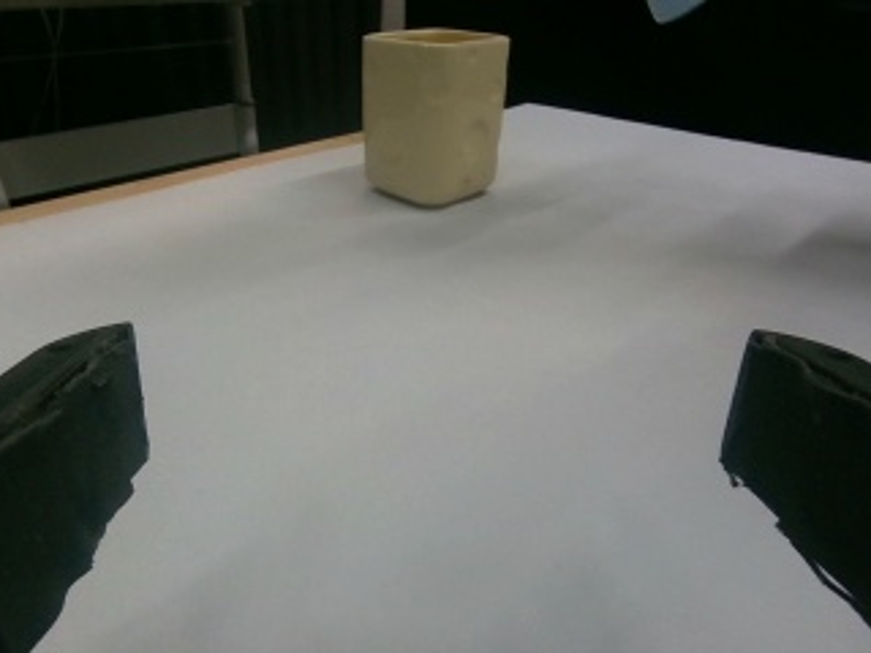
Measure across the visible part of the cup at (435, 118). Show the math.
Real size ≈ 9.6 cm
Opposite edges: (366, 118), (499, 118)
Apparent size = 499 - 366 = 133 px
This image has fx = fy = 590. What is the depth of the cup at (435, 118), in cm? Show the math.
Distance = focal length × real size / apparent size = 590 × 9.6 / 133 = 42.6 cm
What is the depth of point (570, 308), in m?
0.311
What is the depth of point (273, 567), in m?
0.178
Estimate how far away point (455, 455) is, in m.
0.219
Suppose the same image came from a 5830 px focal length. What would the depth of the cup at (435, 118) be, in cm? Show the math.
Distance = focal length × real size / apparent size = 5830 × 9.6 / 133 = 420.8 cm
